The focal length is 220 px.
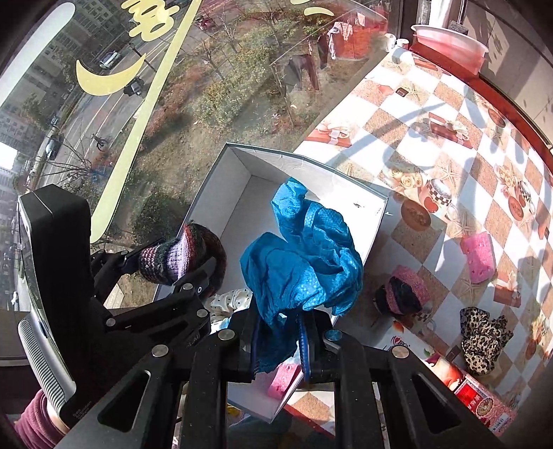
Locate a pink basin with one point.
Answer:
(452, 42)

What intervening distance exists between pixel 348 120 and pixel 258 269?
1.079 feet

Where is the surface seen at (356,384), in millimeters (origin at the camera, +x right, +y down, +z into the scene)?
(24, 48, 49)

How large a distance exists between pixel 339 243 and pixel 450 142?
0.357m

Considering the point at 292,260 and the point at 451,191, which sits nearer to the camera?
the point at 292,260

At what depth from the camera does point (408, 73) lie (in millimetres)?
312

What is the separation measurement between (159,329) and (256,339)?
0.068m

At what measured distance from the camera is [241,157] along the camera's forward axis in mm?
286

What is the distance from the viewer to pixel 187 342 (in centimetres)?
10.4

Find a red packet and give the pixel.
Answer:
(480,402)

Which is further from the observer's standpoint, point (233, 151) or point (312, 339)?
point (233, 151)

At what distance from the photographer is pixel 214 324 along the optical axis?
0.823ft

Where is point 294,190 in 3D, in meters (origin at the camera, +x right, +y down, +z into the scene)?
(0.011, -0.019, 0.125)

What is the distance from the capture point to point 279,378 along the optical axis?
22.6 centimetres

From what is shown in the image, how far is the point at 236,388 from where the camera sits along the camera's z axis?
21.6cm

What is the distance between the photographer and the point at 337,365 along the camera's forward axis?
6.3 centimetres

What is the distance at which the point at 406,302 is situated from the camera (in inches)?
8.09

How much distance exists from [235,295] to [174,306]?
0.548 ft

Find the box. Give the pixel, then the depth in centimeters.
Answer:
(222, 194), 29.3 centimeters

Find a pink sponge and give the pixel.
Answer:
(478, 257)

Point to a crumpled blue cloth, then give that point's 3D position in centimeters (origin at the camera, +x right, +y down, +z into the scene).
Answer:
(304, 257), at (1.2, 1.4, 9.1)

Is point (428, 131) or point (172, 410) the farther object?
point (428, 131)

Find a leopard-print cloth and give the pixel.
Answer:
(484, 338)
